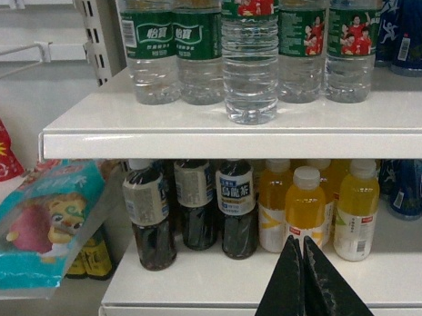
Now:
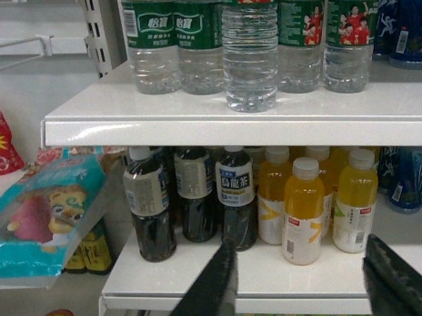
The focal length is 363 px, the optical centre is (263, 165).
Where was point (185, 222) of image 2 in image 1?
[185, 230]
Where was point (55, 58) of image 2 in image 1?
[54, 65]
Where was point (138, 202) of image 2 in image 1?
[138, 211]
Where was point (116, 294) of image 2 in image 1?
[116, 304]
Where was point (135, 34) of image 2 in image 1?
[134, 45]
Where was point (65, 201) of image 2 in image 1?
[64, 209]
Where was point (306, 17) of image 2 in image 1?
[307, 27]
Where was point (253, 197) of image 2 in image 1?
[253, 206]
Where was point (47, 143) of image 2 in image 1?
[45, 155]
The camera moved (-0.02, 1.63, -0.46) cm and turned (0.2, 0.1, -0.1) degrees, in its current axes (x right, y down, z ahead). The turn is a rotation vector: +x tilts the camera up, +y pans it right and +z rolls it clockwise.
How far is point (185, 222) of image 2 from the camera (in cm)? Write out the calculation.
Same point in image 1: (185, 230)
Lens distortion: small
Without the rotation = (185, 230) rotated by (-0.2, -0.1, 0.1) degrees = (184, 231)
Disparity in y = 231 - 222 = 9 px, too small to triangulate
Depth ≈ 64.6 cm
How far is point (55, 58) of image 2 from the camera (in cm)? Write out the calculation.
Same point in image 1: (54, 65)
Lens distortion: small
Without the rotation = (54, 65) rotated by (-0.2, -0.1, 0.1) degrees = (54, 66)
Disparity in y = 66 - 58 = 8 px, too small to triangulate
Depth ≈ 72.2 cm
